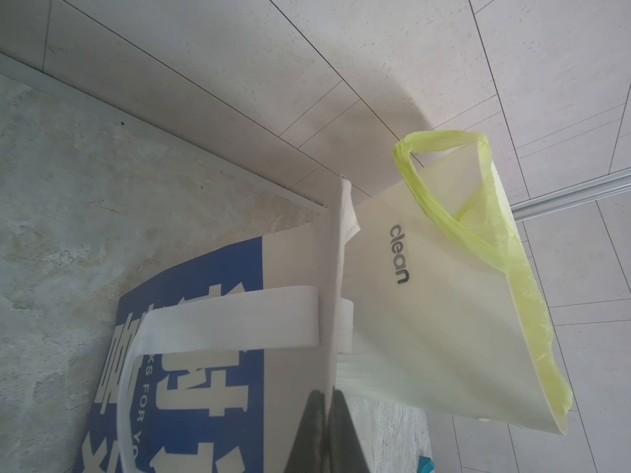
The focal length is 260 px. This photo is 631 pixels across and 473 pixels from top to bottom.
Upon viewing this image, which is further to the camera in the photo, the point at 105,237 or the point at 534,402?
the point at 105,237

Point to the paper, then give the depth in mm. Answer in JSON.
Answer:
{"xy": [337, 287], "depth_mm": 101}

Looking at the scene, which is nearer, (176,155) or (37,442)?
(37,442)

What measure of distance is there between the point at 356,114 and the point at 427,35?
112 mm

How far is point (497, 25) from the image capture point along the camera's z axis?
261mm

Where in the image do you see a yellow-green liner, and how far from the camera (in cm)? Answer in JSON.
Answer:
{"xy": [538, 341], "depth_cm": 30.0}

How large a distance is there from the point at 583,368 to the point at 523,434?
0.184 metres

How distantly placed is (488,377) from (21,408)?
13.32 inches

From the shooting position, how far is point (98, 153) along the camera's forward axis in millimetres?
282

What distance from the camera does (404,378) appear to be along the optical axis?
221 mm

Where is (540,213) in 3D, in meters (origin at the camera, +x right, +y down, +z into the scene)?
(0.524, -0.050, 0.594)

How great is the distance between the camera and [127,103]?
0.323m

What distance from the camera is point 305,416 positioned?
0.251 ft

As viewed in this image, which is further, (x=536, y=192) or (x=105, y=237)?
(x=536, y=192)

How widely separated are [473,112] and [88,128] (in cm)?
45.5

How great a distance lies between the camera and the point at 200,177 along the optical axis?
35.9 centimetres

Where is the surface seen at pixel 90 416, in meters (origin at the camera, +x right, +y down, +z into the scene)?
(-0.184, 0.138, 0.217)

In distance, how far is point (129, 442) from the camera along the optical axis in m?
0.158

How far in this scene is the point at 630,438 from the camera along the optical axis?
443 mm
